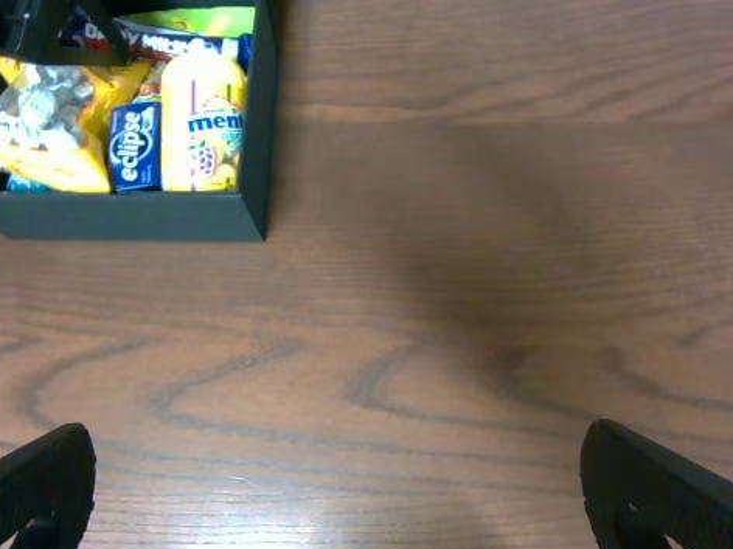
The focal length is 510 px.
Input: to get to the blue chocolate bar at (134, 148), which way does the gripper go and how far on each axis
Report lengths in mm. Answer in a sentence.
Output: Travel 137 millimetres to the left, 9 millimetres up and 277 millimetres forward.
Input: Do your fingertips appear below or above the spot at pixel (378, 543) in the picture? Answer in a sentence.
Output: In the picture, the fingertips are above the spot at pixel (378, 543).
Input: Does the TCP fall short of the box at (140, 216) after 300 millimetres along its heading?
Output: Nope
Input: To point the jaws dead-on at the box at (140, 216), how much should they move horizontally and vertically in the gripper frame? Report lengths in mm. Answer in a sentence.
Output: Aligning the claw with the box at (140, 216) in the gripper frame takes 131 millimetres to the left and 33 millimetres down.
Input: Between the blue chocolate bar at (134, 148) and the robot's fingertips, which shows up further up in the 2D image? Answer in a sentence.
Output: In the 2D image, the blue chocolate bar at (134, 148) appears further up.
